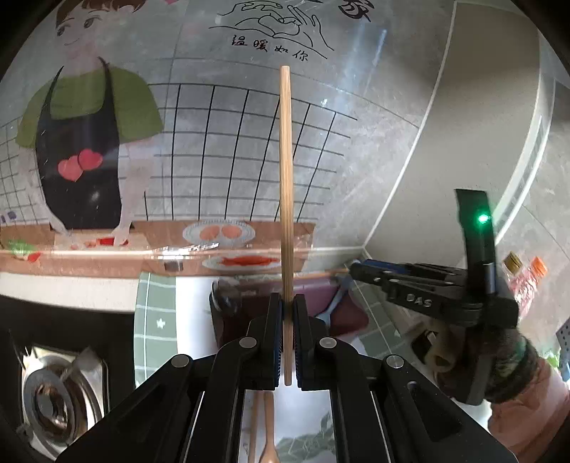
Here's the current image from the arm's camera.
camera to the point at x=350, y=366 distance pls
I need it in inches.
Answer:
2.5
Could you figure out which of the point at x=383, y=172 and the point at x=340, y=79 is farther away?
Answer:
point at x=383, y=172
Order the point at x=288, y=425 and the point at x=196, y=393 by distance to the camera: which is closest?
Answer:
point at x=196, y=393
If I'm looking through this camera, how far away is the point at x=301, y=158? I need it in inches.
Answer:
11.6
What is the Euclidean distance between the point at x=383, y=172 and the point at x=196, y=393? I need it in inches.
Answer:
15.9
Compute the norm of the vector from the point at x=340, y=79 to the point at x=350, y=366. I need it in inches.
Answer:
12.1
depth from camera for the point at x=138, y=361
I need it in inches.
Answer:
8.3
